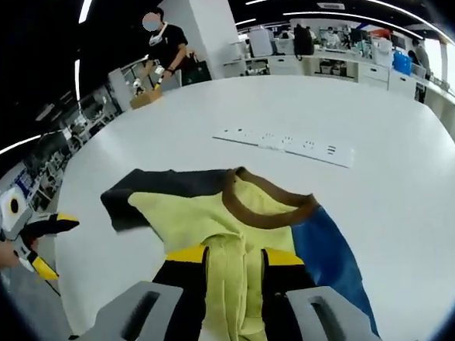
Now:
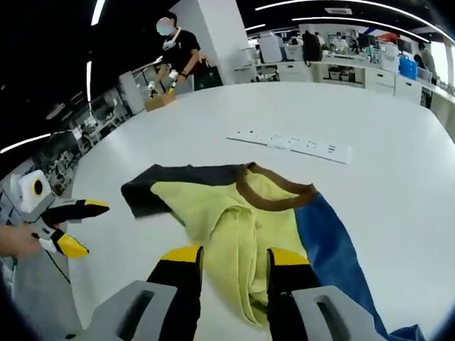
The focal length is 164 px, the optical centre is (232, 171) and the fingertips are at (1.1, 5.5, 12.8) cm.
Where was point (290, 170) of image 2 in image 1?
[285, 174]
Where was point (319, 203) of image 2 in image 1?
[321, 218]
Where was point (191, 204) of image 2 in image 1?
[170, 221]
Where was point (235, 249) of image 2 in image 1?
[221, 284]
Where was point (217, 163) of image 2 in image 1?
[202, 168]
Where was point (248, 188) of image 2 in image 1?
[237, 201]
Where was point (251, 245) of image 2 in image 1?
[239, 277]
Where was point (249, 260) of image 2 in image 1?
[238, 297]
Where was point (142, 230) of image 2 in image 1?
[123, 243]
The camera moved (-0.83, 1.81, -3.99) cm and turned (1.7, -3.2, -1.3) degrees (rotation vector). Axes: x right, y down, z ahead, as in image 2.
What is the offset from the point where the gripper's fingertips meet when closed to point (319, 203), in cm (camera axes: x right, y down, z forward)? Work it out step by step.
Match in image 1: (321, 218)
Lens distortion: too large to triangulate
Estimated depth ≈ 19.7 cm
Right of the camera ≈ 11.9 cm
Down from the camera ≈ 4.4 cm
From the fingertips = (right, down, depth) - fingertips = (11.9, 4.4, 19.7) - (1.1, 5.5, 12.8) = (10.8, -1.1, 6.9) cm
Would the fingertips close on that exact spot? no
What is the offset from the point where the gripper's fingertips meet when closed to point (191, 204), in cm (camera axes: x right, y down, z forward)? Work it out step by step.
Match in image 1: (170, 221)
Lens distortion: too large to triangulate
Estimated depth ≈ 22.5 cm
Right of the camera ≈ -5.8 cm
Down from the camera ≈ 4.8 cm
From the fingertips = (right, down, depth) - fingertips = (-5.8, 4.8, 22.5) - (1.1, 5.5, 12.8) = (-6.9, -0.7, 9.7) cm
Would the fingertips close on that exact spot? no
